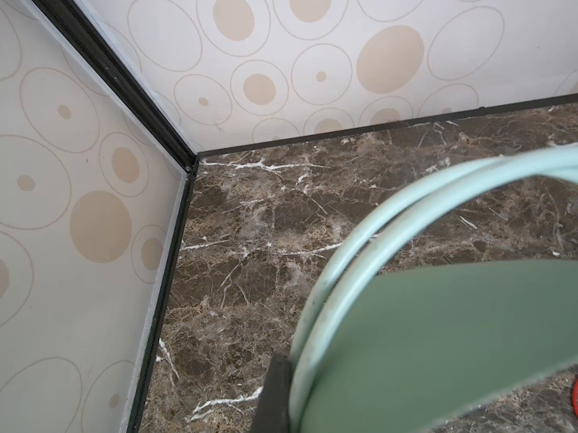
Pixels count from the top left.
Input: In terms of distance from the camera, does the headband seen at (x=496, y=330) exceed the spot at (x=226, y=395)?
Output: No.
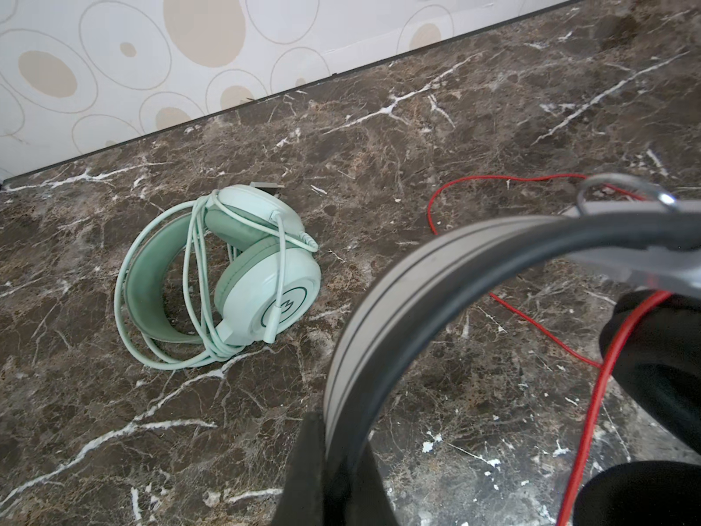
Input: In terms of distance from the camera, does the pale mint-green headphones seen at (x=272, y=282) exceed the spot at (x=89, y=313)?
Output: No.
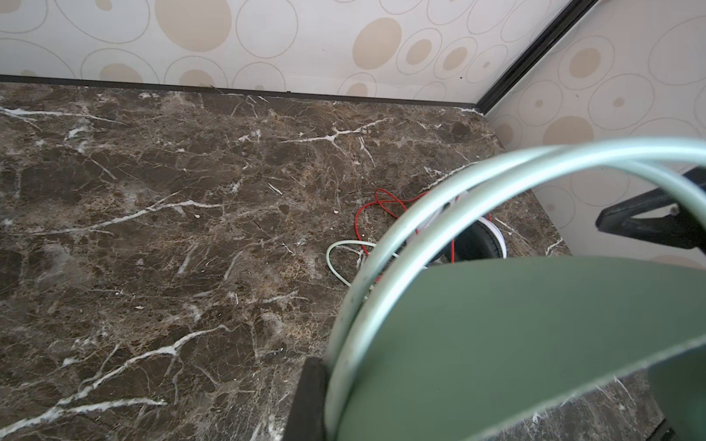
Input: In terms of distance from the camera, does the spot at (x=237, y=110) exceed the spot at (x=87, y=395)?
Output: Yes.
